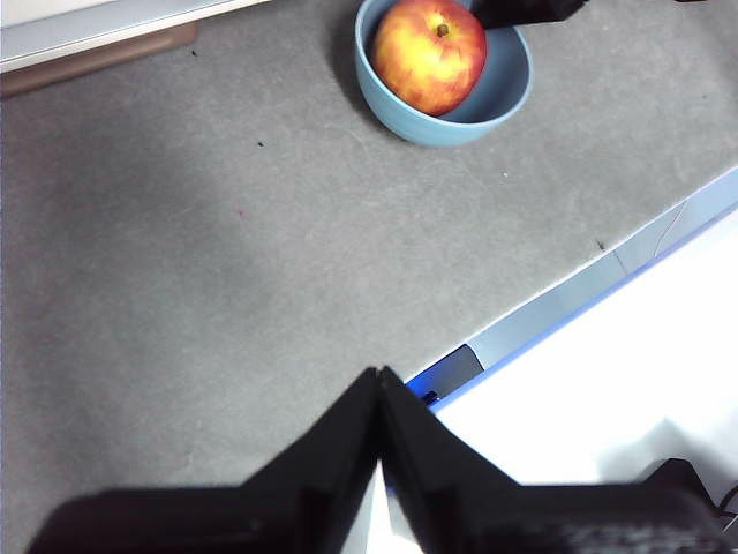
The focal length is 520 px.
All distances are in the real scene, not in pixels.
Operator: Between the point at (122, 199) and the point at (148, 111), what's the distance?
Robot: Looks like 2.4 inches.
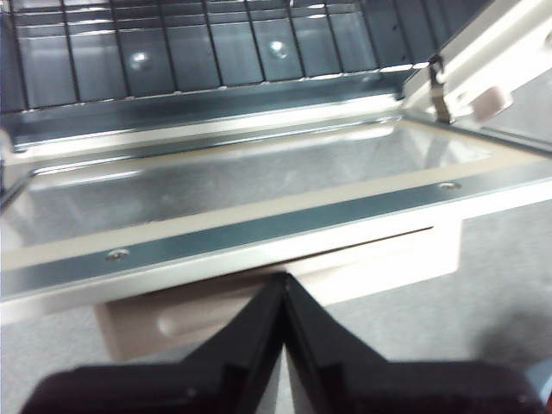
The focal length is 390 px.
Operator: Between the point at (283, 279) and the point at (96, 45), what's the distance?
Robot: Looks like 8.7 inches.
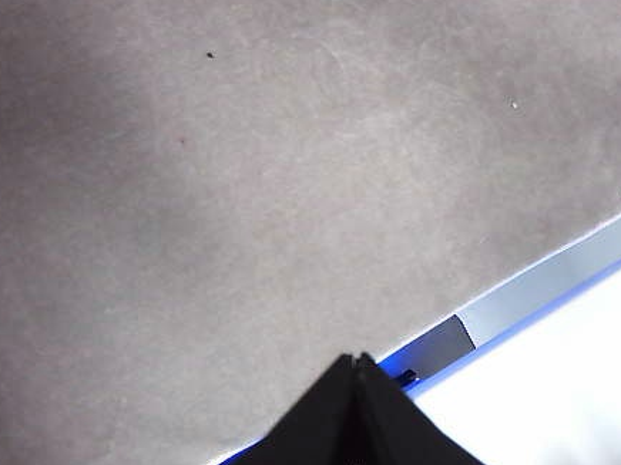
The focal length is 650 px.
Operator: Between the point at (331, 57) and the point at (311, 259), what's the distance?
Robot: Looks like 4.6 inches.
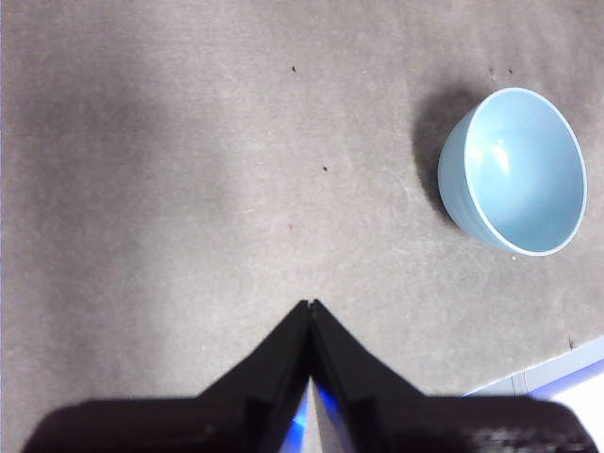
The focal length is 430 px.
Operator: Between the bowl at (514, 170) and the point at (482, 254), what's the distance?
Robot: Looks like 3.0 inches.
